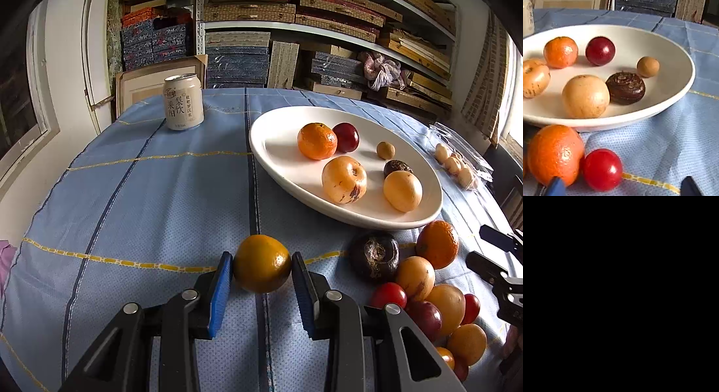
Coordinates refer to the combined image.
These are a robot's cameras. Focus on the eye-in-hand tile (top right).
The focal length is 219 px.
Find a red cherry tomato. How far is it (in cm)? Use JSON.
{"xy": [603, 170], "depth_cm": 14.8}
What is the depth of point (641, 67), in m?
0.263
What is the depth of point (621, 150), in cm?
19.2
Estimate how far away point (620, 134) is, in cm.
20.5
